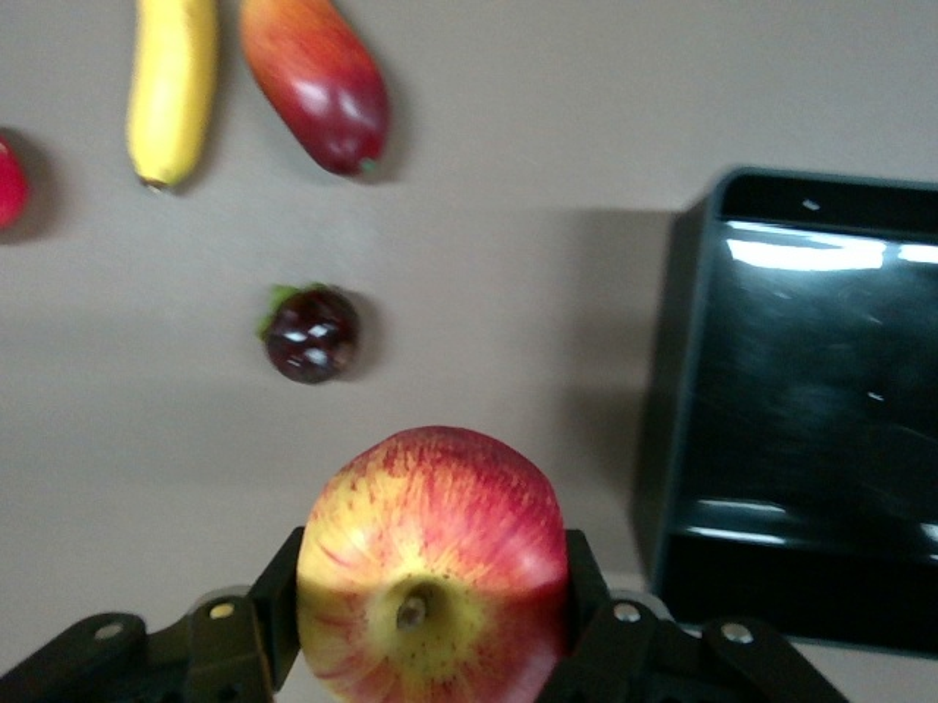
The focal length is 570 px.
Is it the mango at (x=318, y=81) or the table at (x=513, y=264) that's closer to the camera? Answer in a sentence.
From the camera's viewpoint, the closer of the mango at (x=318, y=81) and the table at (x=513, y=264) is the mango.
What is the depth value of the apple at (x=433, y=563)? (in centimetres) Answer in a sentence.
The camera sees the apple at (x=433, y=563) at a depth of 12.2 cm.
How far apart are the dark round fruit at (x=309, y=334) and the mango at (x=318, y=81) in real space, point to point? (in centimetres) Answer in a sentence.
Taking depth into account, the dark round fruit at (x=309, y=334) and the mango at (x=318, y=81) are 14.2 cm apart.
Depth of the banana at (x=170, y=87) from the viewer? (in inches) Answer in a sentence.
From the lens, the banana at (x=170, y=87) is about 13.1 in away.
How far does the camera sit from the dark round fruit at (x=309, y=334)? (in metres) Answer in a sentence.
Along the camera's viewing axis, the dark round fruit at (x=309, y=334) is 0.337 m out.
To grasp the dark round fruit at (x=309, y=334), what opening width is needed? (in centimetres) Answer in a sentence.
The real width of the dark round fruit at (x=309, y=334) is roughly 5.9 cm.
